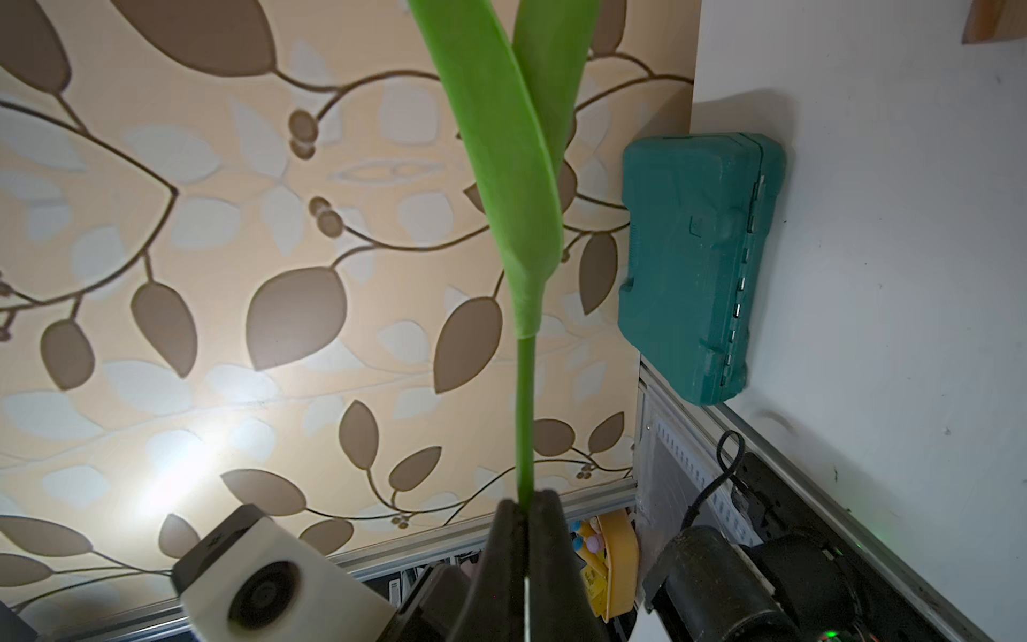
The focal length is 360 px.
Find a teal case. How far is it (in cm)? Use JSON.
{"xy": [700, 183], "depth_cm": 31.1}
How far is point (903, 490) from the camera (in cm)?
24.3
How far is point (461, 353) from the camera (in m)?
0.506
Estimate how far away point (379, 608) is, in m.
0.173
